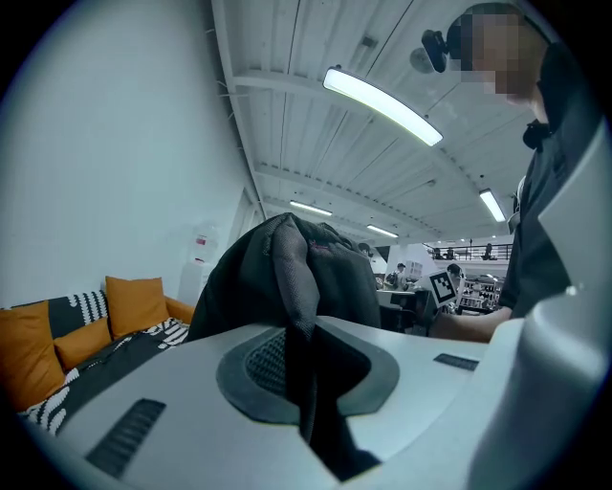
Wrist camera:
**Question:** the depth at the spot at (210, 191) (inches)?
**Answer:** Roughly 68.3 inches.

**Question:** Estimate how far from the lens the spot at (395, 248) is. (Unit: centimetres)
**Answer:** Roughly 450.9 centimetres.

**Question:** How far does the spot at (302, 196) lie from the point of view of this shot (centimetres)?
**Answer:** Roughly 402.6 centimetres from the viewpoint.

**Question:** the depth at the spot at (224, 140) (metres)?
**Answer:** The spot at (224, 140) sits about 1.593 metres away.

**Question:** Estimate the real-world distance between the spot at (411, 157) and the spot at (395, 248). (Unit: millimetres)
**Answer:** Around 3551 millimetres, point to point.

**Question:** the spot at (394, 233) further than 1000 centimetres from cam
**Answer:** no

